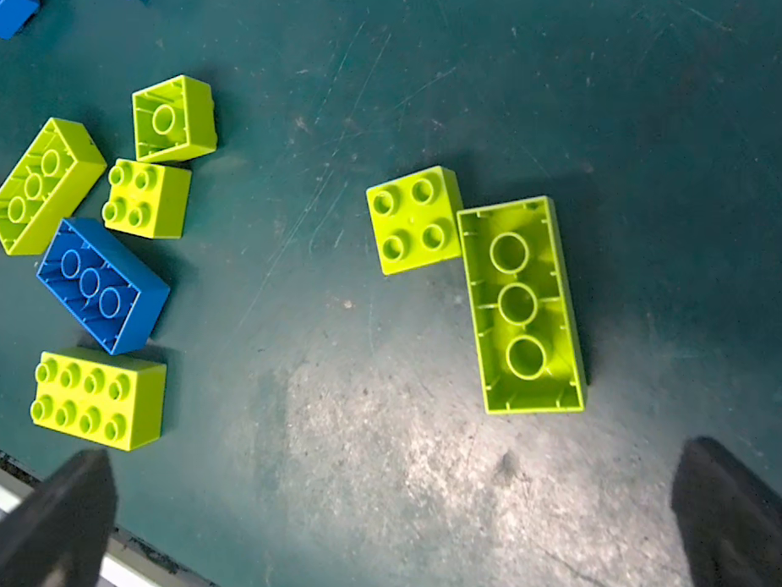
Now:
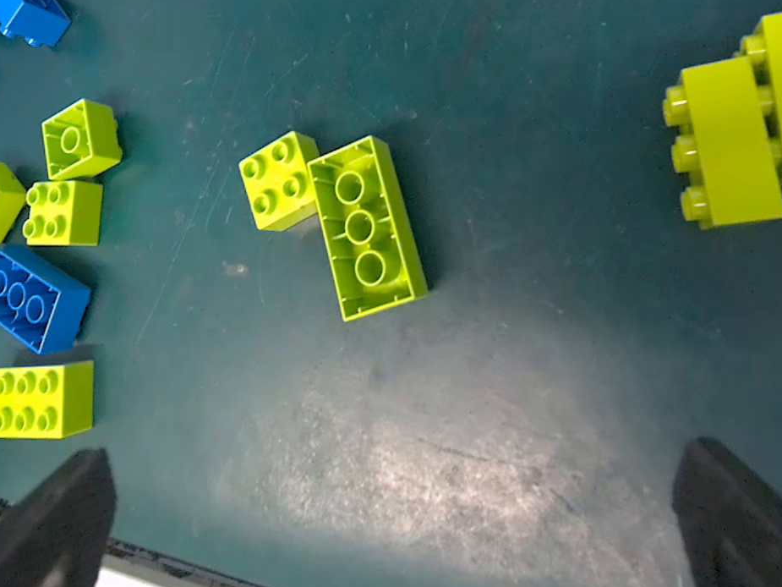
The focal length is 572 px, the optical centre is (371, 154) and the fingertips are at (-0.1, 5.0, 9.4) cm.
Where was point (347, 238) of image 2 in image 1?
[498, 311]
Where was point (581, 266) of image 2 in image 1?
out of view
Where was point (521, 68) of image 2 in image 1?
[744, 138]
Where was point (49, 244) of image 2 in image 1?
[130, 232]
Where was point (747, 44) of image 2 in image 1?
out of view
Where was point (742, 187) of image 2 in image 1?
out of view
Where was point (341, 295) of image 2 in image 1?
[486, 381]
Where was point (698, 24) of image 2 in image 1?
out of view
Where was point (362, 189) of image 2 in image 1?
[525, 259]
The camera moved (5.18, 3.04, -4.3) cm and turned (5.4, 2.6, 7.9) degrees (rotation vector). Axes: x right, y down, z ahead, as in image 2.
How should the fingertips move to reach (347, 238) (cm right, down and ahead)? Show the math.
Match in image 1: (498, 311)
Lens distortion: small
Without the rotation = (498, 311) rotated by (-5.4, -2.6, -7.9) degrees = (499, 351)
Shift in x = 499 − 347 = 152 px
Pixels from centre = 499 − 371 = 128 px
Depth = (focal length × move right − pixels from centre × move ahead) / shift = (572 × 5.18 − 128 × (-4.3)) / 152 = (2962.96 − (-550.4)) / 152 = 3513.36 / 152 = 23.1 cm
Right of the camera ≈ -1.0 cm
Down from the camera ≈ 3.1 cm
From the fingertips = (right, down, depth) − fingertips = (-1.0, 3.1, 23.1) − (-0.1, 5.0, 9.4) = (-0.9, -1.9, 13.7) cm
Is that point where the fingertips would close? no
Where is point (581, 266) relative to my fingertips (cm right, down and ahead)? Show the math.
Match in image 1: out of view, so can't triangulate
Depth ≈ 21.6 cm
Right of the camera ≈ 7.9 cm
Down from the camera ≈ 4.0 cm
From the fingertips = (right, down, depth) − fingertips = (7.9, 4.0, 21.6) − (-0.1, 5.0, 9.4) = (8.0, -1.0, 12.2) cm
Is that point where the fingertips would close? no
